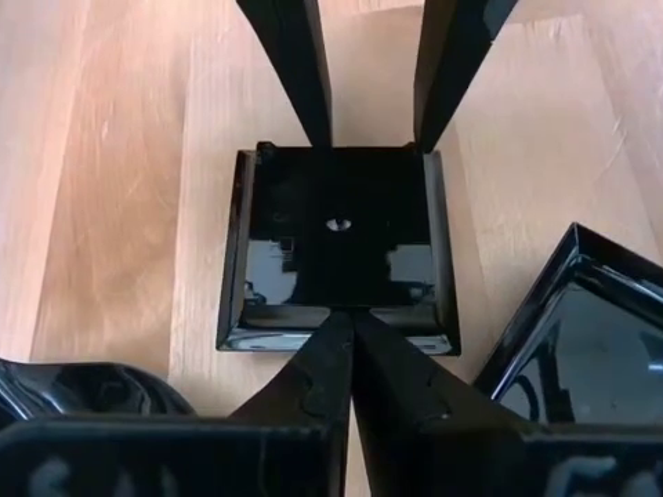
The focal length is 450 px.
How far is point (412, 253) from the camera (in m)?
0.114
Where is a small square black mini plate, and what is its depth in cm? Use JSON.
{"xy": [337, 246], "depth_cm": 11.7}
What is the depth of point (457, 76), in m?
0.106
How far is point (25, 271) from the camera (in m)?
0.154
